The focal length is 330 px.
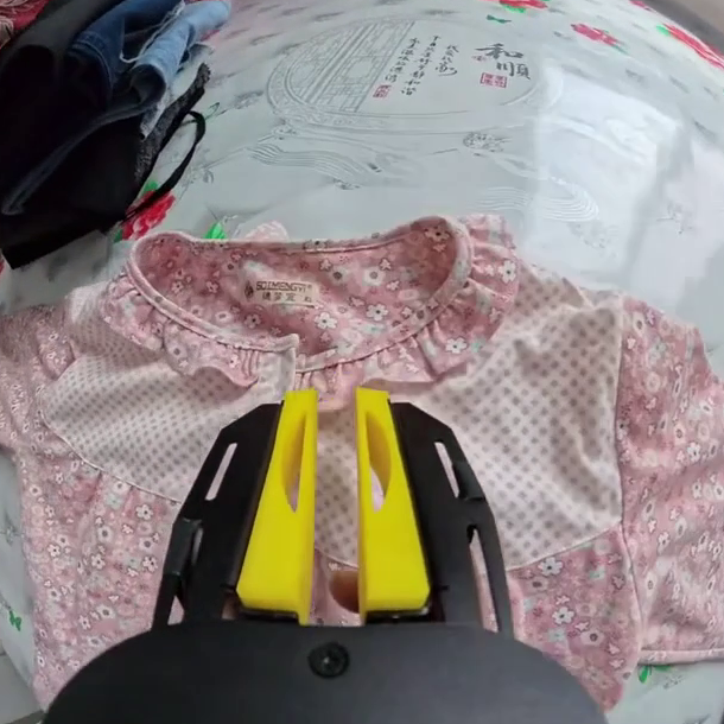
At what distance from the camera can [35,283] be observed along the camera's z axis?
0.321 m

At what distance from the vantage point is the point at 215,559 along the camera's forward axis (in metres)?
0.057

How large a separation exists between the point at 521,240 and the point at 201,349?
0.237 meters

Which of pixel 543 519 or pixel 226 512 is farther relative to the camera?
pixel 543 519

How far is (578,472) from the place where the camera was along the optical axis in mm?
160

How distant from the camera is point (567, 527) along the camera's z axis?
152 millimetres

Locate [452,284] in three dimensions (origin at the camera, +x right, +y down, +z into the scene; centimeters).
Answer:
(5.2, -4.4, 18.6)

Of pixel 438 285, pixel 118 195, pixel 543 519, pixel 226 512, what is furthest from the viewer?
pixel 118 195

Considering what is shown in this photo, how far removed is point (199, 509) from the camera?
0.222 feet

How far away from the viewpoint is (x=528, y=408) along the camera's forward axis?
0.178 m

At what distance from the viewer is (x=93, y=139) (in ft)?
0.732

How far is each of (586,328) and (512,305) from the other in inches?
1.78

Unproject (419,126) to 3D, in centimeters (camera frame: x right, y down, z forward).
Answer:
(5.8, -21.2, 26.3)

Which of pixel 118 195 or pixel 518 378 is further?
pixel 118 195

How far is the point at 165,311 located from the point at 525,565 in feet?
0.962

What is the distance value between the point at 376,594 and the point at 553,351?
0.563ft

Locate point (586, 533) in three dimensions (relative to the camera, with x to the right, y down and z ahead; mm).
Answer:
(129, 89, 149)

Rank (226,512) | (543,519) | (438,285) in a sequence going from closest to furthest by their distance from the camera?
(226,512), (543,519), (438,285)

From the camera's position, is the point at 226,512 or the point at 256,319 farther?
the point at 256,319

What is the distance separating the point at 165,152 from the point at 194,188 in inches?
4.58

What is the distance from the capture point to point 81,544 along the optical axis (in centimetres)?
18.5

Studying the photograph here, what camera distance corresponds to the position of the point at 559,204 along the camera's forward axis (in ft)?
0.720

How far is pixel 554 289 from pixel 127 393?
0.308 metres
